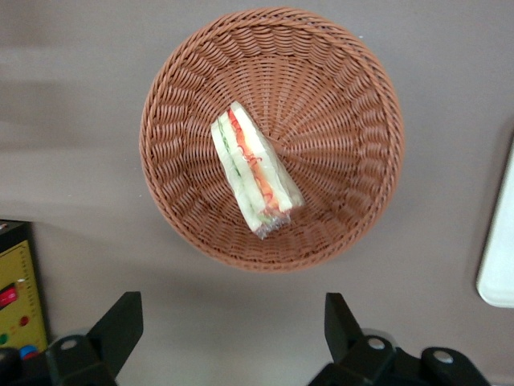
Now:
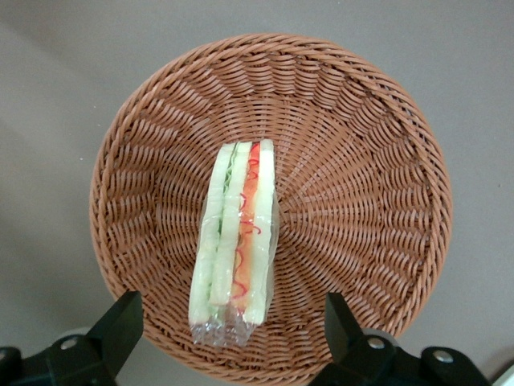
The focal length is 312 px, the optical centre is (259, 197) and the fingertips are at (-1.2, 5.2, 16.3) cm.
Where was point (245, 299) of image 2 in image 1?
[274, 198]
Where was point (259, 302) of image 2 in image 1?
[283, 195]
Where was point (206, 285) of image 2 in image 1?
[249, 207]
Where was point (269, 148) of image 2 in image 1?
[238, 107]
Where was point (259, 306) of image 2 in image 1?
[285, 197]
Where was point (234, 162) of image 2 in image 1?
[223, 131]
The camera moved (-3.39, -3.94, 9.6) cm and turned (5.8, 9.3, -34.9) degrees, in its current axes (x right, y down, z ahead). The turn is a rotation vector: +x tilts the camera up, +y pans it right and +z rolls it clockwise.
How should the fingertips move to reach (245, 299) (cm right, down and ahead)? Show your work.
In image 1: (274, 198)
Lens distortion: small
With the camera's turn undone = (274, 198) rotated by (-5.8, -9.3, 34.9) degrees = (213, 221)
Parallax in y = 221 − 299 = -78 px
Pixels from centre = 221 − 197 = 24 px
Depth = (focal length × move down − pixels from centre × move ahead) ÷ parallax = (312 × (-3.94) − 24 × 9.6) ÷ (-78) = (-1229.28 − 230.4) ÷ (-78) = -1459.68 ÷ (-78) = 18.7 cm
Right of the camera = (x − centre x) × depth ÷ focal length = (245 − 259) × 18.7 ÷ 312 = -0.8 cm
Down from the camera = (y − centre y) × depth ÷ focal length = (299 − 197) × 18.7 ÷ 312 = 6.1 cm
From the fingertips = (right, down, depth) − fingertips = (-0.8, 6.1, 18.7) − (-1.2, 5.2, 16.3) = (0.4, 0.9, 2.4) cm
Would closing now pinch that exact spot? no
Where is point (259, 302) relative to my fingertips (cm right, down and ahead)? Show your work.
In image 1: (283, 195)
Lens distortion: small
With the camera's turn undone = (283, 195) rotated by (-5.8, -9.3, 34.9) degrees = (223, 224)
Parallax in y = 224 − 302 = -78 px
Pixels from centre = 224 − 197 = 27 px
Depth = (focal length × move down − pixels from centre × move ahead) ÷ parallax = (312 × (-3.94) − 27 × 9.6) ÷ (-78) = (-1229.28 − 259.2) ÷ (-78) = -1488.48 ÷ (-78) = 19.1 cm
Right of the camera = (x − centre x) × depth ÷ focal length = (259 − 259) × 19.1 ÷ 312 = 0.0 cm
Down from the camera = (y − centre y) × depth ÷ focal length = (302 − 197) × 19.1 ÷ 312 = 6.4 cm
From the fingertips = (right, down, depth) − fingertips = (0.0, 6.4, 19.1) − (-1.2, 5.2, 16.3) = (1.2, 1.2, 2.8) cm
Would closing now pinch that exact spot? no
